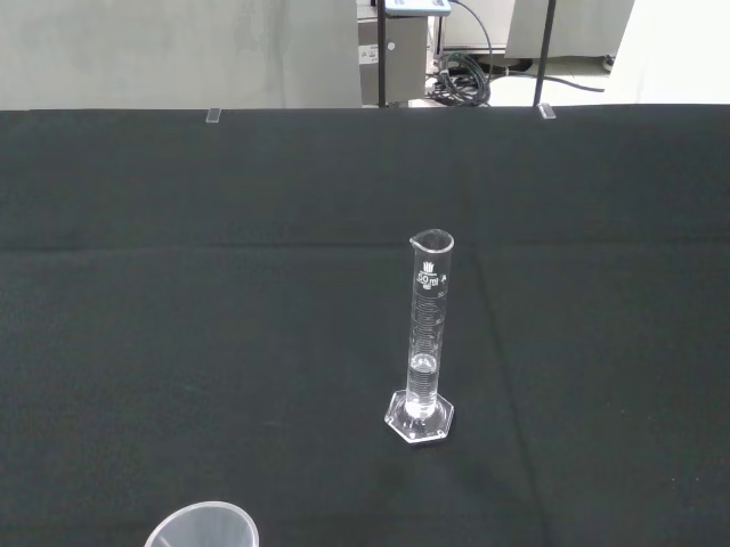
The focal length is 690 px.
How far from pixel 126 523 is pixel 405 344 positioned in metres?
0.292

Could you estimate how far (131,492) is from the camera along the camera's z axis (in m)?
0.559

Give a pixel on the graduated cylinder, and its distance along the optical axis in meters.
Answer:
[427, 342], 0.542 meters

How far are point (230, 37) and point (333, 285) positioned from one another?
1302 millimetres

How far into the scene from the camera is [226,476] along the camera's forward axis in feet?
1.872

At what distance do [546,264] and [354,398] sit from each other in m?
0.287

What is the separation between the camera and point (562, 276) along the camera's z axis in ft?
2.515

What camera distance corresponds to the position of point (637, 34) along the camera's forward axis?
168.0 centimetres

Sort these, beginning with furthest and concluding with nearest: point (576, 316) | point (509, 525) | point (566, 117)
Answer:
1. point (566, 117)
2. point (576, 316)
3. point (509, 525)

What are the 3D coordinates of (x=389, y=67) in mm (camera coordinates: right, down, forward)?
(66, -646, 2176)

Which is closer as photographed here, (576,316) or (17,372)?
(17,372)

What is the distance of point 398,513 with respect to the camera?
1.796 ft

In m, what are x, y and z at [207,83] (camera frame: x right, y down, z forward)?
(-0.437, -0.519, 1.899)

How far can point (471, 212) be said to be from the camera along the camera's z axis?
0.856m

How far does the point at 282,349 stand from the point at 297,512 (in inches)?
6.92

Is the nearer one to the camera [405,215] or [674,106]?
[405,215]

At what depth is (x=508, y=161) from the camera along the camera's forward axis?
0.949 meters

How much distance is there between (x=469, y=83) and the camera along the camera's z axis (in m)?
2.594
